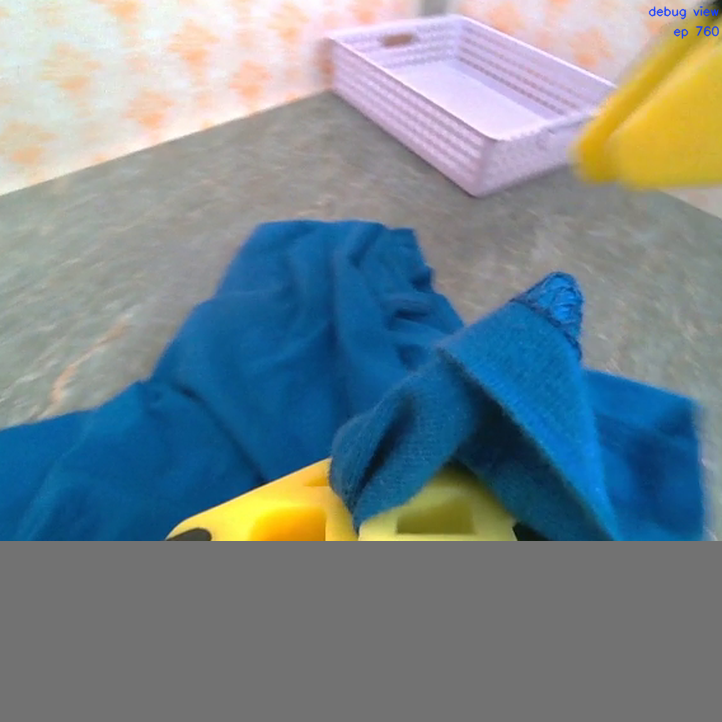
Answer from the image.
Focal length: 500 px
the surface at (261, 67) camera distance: 0.677 m
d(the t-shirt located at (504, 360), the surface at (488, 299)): 0.407 m
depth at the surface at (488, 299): 0.457 m
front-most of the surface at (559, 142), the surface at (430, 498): The surface at (430, 498)
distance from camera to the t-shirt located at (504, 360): 0.062 m
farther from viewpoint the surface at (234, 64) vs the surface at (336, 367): The surface at (234, 64)
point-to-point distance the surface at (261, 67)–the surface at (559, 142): 0.397 m
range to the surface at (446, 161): 0.586 m
